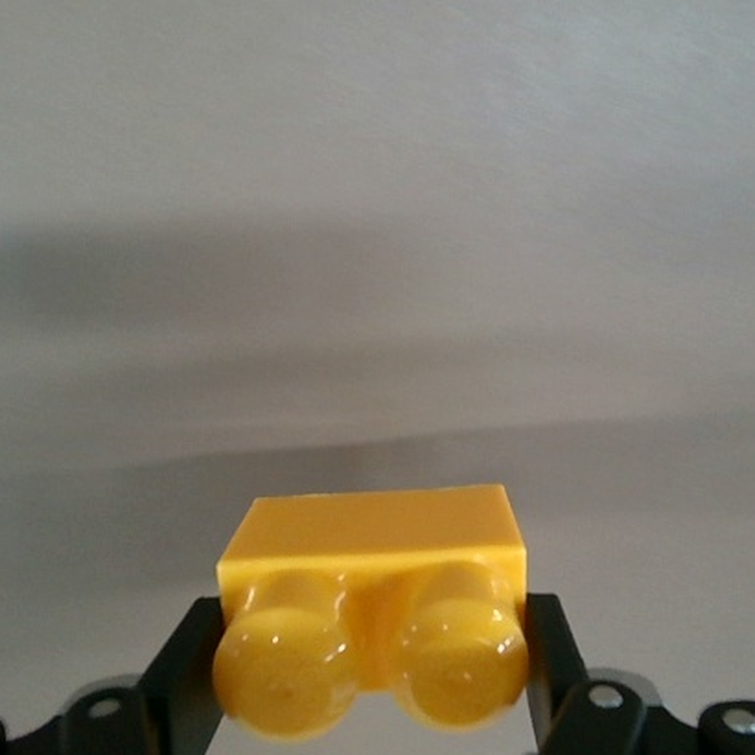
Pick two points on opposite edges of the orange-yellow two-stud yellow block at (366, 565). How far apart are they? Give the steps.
Real size ≈ 4.3 cm
Edges: (363, 494), (373, 689)
Size in pixels = √((373 − 363)² + (689 − 494)²) = 195 px
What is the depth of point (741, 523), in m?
0.262
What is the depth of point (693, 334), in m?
0.240
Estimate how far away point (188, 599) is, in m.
0.245
